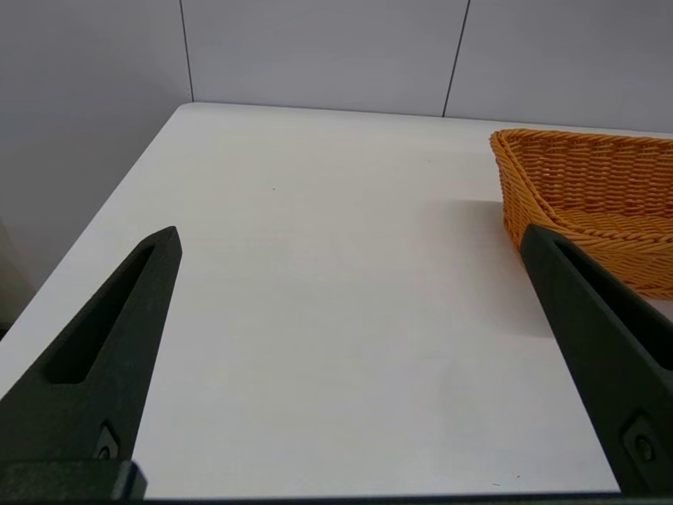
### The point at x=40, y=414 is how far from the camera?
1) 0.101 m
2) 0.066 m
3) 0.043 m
2) 0.066 m

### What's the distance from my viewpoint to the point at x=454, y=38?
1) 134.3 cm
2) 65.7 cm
2) 65.7 cm

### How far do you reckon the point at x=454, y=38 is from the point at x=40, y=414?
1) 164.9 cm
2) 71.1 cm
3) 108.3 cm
2) 71.1 cm

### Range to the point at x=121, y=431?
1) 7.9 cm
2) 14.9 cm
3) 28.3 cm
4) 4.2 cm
1) 7.9 cm

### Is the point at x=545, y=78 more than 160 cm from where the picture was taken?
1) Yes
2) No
2) No

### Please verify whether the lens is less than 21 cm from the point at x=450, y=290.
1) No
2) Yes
1) No

